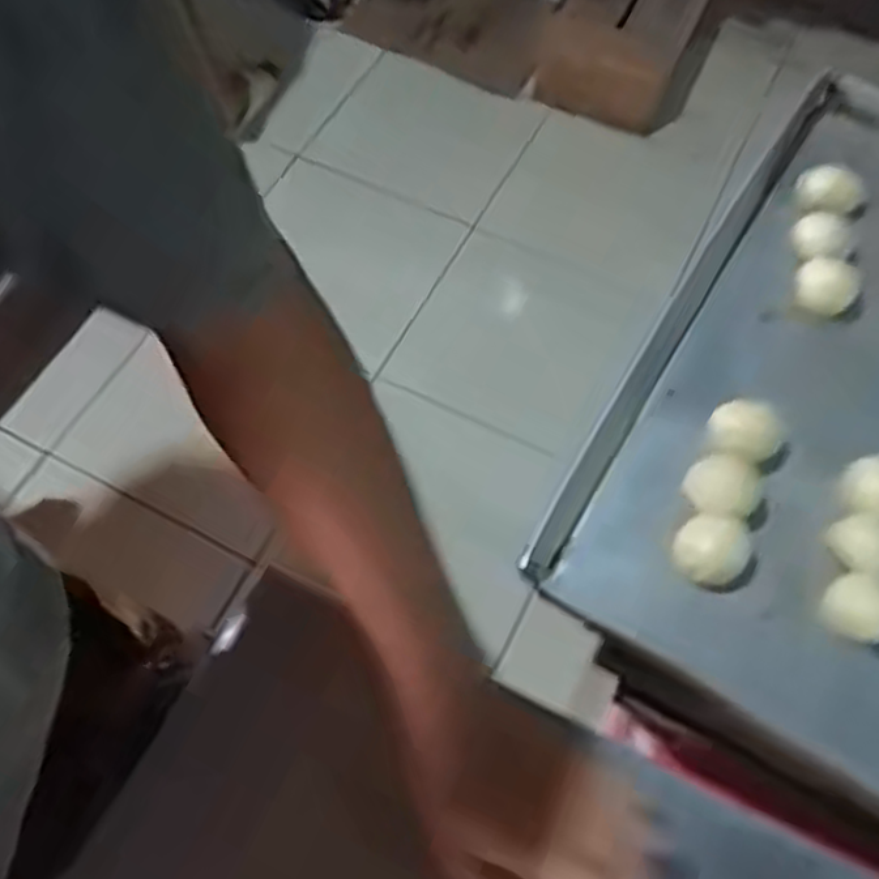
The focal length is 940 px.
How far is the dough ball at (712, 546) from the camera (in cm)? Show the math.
Endpoints: (670, 551), (752, 551)
Actual size ~ 4.5 cm
Apparent size = 752 - 670 = 82 px
Distance = focal length * actual size / apparent size = 940 * 4.5 / 82 = 51.6 cm
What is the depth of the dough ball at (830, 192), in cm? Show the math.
Endpoints: (793, 191), (866, 191)
Actual size ~ 5.0 cm
Apparent size = 866 - 793 = 73 px
Distance = focal length * actual size / apparent size = 940 * 5.0 / 73 = 64.4 cm
